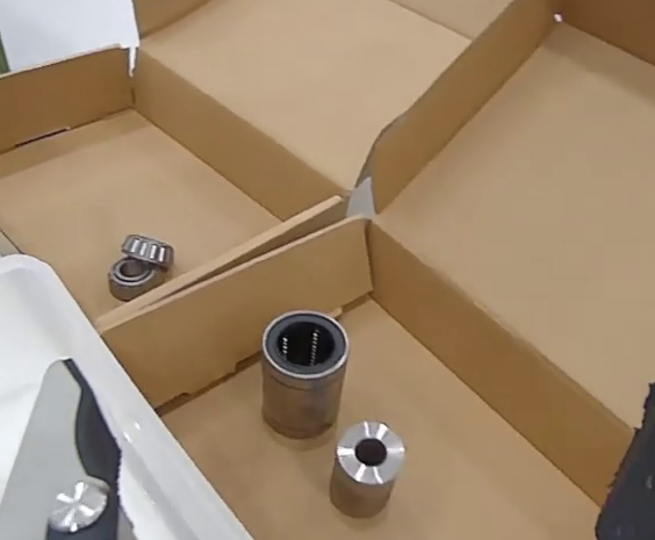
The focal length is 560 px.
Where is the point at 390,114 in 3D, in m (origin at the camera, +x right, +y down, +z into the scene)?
(0.051, -0.129, 0.485)

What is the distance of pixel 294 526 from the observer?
313 millimetres

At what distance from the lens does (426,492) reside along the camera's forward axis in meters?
0.329

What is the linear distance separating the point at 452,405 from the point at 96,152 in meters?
0.413

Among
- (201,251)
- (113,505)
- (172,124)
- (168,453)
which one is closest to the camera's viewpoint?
(113,505)

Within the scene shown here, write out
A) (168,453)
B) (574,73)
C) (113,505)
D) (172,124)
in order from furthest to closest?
(172,124) > (574,73) > (168,453) > (113,505)

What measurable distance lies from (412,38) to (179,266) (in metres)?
0.299

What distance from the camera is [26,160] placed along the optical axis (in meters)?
0.548

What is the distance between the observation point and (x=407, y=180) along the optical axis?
40.4 cm

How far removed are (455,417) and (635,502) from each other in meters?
0.288

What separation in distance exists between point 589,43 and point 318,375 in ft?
0.962

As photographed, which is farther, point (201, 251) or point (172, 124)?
point (172, 124)

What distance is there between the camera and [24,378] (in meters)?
0.370

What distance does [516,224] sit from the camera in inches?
14.20

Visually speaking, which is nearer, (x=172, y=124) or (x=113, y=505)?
(x=113, y=505)

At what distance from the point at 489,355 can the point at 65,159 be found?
16.97 inches

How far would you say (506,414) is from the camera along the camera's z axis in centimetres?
35.7

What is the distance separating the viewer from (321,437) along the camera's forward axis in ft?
1.167

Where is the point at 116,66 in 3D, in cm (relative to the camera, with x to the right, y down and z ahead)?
(-21.0, -19.7, 59.1)

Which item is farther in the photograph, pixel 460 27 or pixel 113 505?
pixel 460 27

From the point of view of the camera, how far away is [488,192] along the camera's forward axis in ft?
1.238

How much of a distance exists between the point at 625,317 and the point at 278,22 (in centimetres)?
44.1

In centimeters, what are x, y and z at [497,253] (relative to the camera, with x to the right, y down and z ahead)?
(10.9, -1.0, 35.9)
